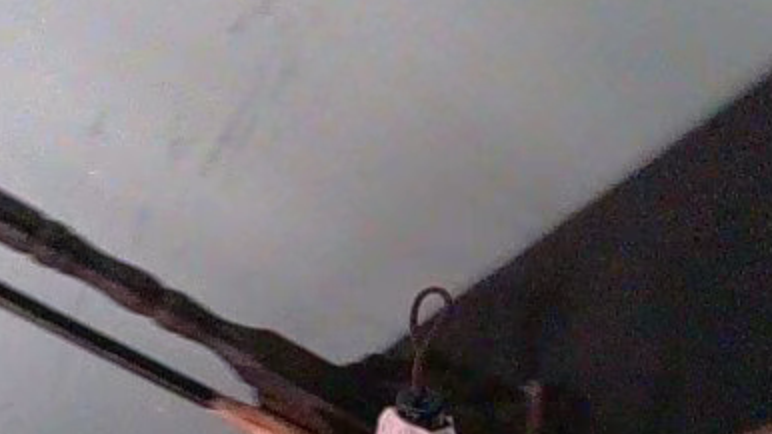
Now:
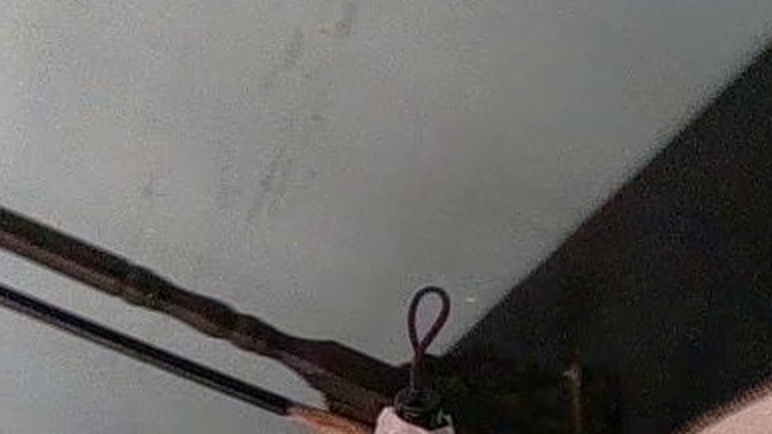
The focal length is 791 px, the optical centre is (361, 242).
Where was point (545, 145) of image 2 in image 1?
[533, 134]
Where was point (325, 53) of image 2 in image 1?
[305, 1]
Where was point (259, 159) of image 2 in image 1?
[220, 110]
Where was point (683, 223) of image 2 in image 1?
[672, 239]
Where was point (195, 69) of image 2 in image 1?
[158, 0]
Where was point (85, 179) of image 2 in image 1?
[26, 107]
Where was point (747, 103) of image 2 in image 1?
[760, 117]
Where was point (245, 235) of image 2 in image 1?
[197, 190]
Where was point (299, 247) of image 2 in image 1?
[254, 210]
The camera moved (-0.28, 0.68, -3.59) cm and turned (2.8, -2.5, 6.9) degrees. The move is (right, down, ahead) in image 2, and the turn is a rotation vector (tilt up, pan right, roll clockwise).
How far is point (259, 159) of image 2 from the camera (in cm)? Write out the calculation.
In image 1: (220, 110)
Lens distortion: small
With the camera's turn undone = (220, 110) rotated by (-2.8, 2.5, -6.9) degrees = (244, 166)
Disparity in x = 244 - 259 = -15 px
Pixels from centre = 244 - 361 = -117 px
Depth = (focal length * move right - pixels from centre * move ahead) / disparity = (791 * (-0.28) - (-117) * (-3.59)) / (-15) = (-221.48 - 420.03) / (-15) = -641.51 / (-15) = 42.8 cm
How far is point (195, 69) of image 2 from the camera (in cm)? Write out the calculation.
In image 1: (158, 0)
Lens distortion: small
With the camera's turn undone = (158, 0) rotated by (-2.8, 2.5, -6.9) degrees = (172, 67)
Disparity in x = 172 - 195 = -23 px
Pixels from centre = 172 - 361 = -189 px
Depth = (focal length * move right - pixels from centre * move ahead) / disparity = (791 * (-0.28) - (-189) * (-3.59)) / (-23) = (-221.48 - 678.51) / (-23) = -899.99 / (-23) = 39.1 cm
